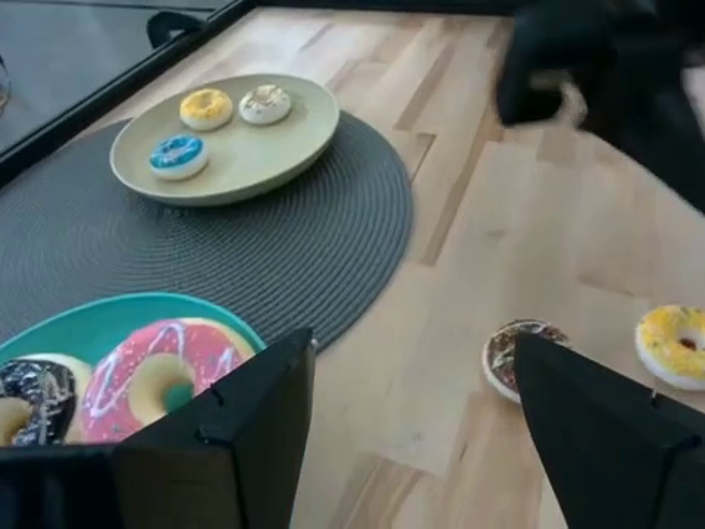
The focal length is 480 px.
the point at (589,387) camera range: 3.0 in
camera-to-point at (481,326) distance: 10.9 in
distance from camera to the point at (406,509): 8.4 in
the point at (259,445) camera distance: 2.6 in
